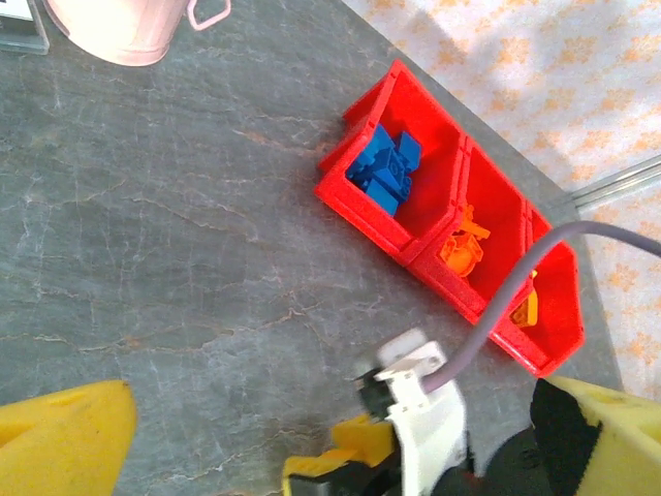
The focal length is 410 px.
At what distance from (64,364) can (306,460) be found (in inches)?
6.13

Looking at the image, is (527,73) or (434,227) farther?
(527,73)

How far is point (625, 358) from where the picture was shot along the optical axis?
0.740 metres

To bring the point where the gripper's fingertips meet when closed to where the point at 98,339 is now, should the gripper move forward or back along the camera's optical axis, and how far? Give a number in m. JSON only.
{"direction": "forward", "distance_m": 0.147}

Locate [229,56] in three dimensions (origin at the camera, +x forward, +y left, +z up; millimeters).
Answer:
(389, 92, 186)

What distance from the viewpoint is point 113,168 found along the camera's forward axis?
0.282m

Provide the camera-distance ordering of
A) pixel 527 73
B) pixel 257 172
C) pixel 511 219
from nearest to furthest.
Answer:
pixel 257 172, pixel 511 219, pixel 527 73

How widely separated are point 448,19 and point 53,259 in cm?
60.8

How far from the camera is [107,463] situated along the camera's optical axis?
3.39 inches

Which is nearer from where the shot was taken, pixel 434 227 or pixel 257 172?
pixel 257 172

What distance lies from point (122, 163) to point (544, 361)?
1.575 ft

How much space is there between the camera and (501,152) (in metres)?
0.723

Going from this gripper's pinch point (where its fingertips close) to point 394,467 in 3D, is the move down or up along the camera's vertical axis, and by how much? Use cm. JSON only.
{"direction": "down", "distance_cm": 8.2}

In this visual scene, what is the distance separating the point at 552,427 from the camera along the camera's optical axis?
85 mm

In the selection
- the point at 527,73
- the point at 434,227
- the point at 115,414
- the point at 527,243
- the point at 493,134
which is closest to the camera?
the point at 115,414

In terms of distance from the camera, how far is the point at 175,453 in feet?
0.802

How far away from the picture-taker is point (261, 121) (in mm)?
385

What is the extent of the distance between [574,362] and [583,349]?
0.048 meters

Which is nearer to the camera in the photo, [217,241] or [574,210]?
[217,241]

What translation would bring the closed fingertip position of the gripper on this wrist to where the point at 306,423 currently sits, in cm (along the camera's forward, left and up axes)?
(21.2, 1.6, -9.7)

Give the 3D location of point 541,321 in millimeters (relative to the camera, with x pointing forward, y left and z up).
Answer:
(517, -277, -93)

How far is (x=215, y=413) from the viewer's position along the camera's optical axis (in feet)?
0.876

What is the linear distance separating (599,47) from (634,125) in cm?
20.6

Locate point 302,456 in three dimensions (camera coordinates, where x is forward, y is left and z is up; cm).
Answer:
(29.3, 1.7, -15.0)

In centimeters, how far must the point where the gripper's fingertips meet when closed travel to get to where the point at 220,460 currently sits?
20.5

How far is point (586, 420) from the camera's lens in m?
0.074

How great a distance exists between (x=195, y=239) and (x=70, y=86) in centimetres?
13.7
